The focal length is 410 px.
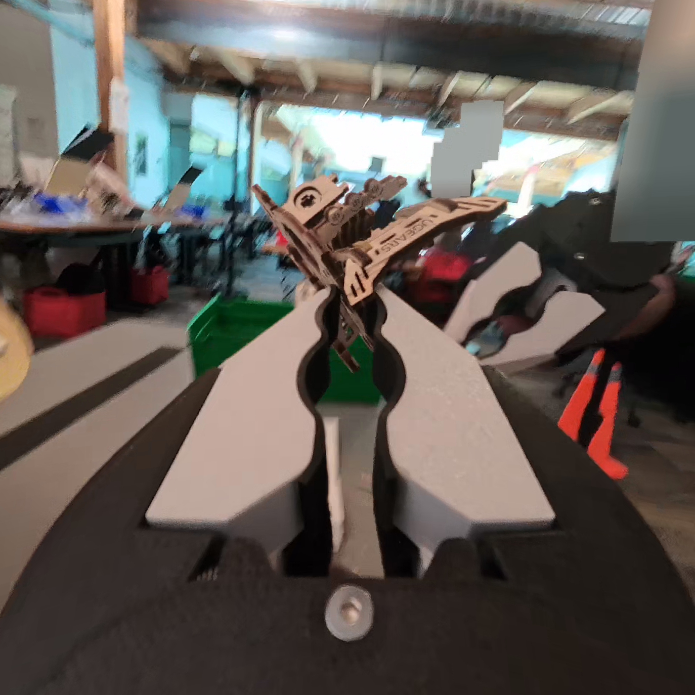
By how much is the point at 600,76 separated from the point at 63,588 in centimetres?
521.7

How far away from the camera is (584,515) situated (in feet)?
0.211

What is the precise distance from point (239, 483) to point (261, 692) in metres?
0.030

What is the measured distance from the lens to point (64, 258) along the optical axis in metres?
2.792

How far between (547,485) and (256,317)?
0.707 m

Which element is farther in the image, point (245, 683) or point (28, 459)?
point (28, 459)

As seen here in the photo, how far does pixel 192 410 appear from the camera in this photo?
0.276 feet

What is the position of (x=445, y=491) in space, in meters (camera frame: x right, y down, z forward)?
(0.016, 0.024, 0.068)

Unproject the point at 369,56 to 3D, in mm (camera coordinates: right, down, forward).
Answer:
(224, -2865, 3872)

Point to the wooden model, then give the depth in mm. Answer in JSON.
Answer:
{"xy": [343, 248], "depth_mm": 135}

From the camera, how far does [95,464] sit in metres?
0.416

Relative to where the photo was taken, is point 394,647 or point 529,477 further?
point 529,477

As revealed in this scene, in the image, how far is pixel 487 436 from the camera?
0.078 meters

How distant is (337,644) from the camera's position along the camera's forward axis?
48 mm

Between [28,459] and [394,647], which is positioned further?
[28,459]

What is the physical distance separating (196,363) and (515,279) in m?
0.439

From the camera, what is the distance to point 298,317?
112 millimetres

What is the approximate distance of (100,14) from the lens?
370.1cm

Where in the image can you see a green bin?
(235, 333)
